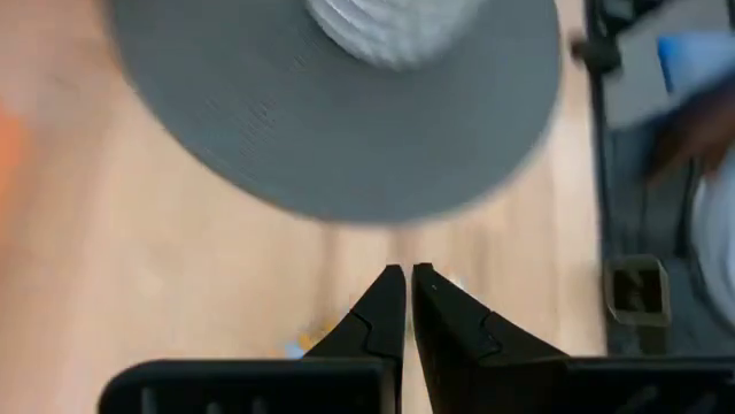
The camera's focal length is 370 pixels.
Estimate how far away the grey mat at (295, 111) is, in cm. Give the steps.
True size ≈ 31.4 cm
Edge pixels: (153, 111), (551, 111)
Apparent size = 551 - 153 = 398 px
Distance from the camera = focal length · true size / apparent size = 370 · 31.4 / 398 = 29.2 cm
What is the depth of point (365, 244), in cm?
26.1
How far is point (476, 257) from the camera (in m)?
0.28
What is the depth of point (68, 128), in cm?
22.7
